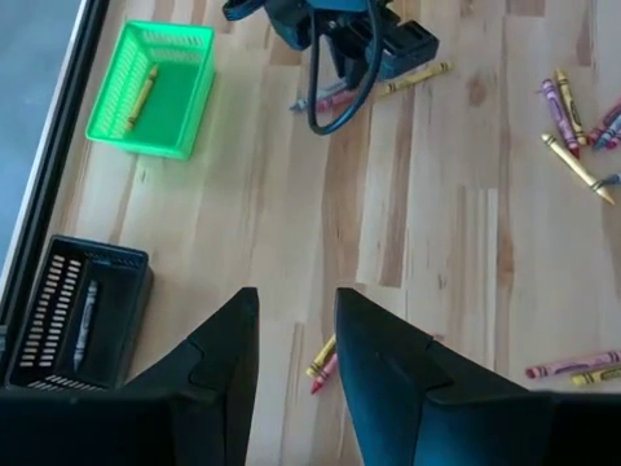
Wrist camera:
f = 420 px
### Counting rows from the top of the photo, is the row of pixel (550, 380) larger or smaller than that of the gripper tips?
larger

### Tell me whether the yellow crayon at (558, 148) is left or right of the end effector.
right

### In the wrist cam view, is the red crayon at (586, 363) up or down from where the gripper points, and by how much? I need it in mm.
down by 179

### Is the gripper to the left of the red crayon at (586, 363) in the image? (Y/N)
Y

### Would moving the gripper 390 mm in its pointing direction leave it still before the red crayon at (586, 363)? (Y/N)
N

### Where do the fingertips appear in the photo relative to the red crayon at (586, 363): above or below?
above

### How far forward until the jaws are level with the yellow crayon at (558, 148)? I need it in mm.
330

